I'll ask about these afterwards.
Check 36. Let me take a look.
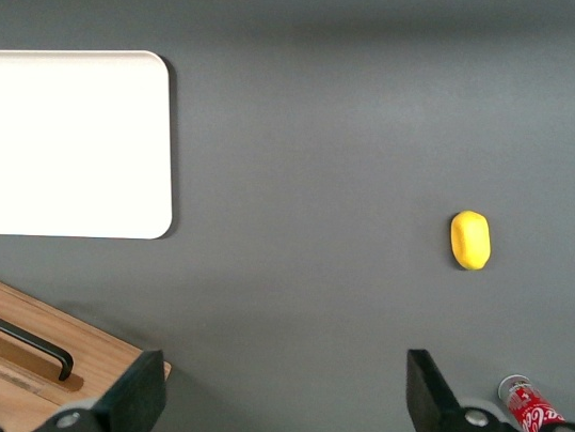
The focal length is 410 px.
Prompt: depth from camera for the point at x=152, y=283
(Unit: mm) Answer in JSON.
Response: {"value_mm": 627}

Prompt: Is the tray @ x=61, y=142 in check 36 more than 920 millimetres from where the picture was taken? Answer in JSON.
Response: {"value": false}

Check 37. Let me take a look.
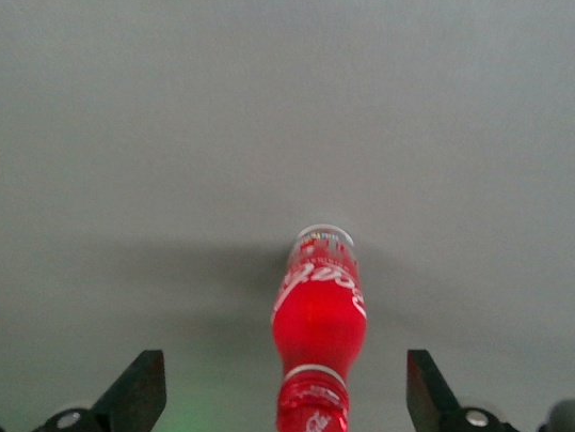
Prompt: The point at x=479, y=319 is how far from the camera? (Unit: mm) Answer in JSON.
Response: {"value_mm": 322}

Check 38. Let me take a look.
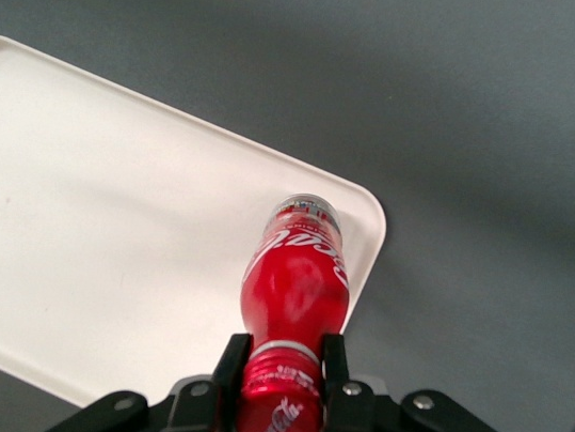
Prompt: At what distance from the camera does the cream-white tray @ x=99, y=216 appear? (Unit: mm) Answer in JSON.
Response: {"value_mm": 352}

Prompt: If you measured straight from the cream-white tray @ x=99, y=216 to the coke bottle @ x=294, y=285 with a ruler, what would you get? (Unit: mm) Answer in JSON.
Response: {"value_mm": 262}

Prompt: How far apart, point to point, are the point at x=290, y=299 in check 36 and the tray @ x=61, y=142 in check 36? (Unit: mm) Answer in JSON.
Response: {"value_mm": 406}

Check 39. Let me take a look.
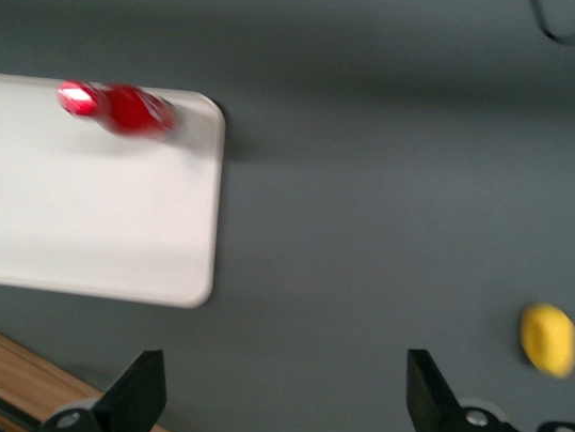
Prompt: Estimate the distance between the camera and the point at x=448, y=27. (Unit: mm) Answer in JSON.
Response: {"value_mm": 482}

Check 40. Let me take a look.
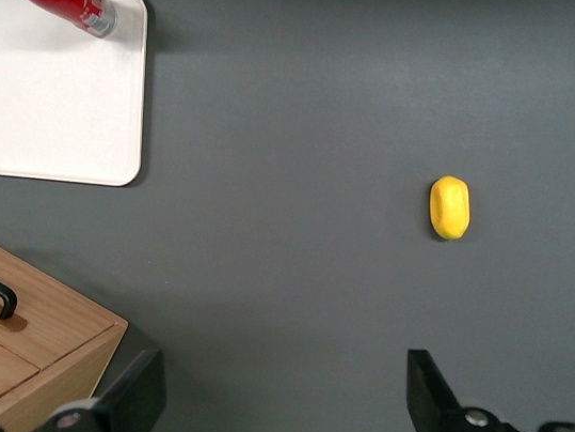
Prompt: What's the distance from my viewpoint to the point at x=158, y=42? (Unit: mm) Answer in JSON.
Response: {"value_mm": 566}

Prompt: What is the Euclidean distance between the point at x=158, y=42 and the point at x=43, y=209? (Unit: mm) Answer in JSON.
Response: {"value_mm": 291}

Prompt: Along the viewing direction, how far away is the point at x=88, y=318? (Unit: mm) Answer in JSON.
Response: {"value_mm": 562}

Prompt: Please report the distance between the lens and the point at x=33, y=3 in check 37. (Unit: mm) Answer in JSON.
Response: {"value_mm": 290}

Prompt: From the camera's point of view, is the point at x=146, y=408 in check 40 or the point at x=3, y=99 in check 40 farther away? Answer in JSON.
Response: {"value": "point at x=3, y=99 in check 40"}

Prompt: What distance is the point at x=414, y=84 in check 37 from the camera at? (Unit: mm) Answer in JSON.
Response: {"value_mm": 283}

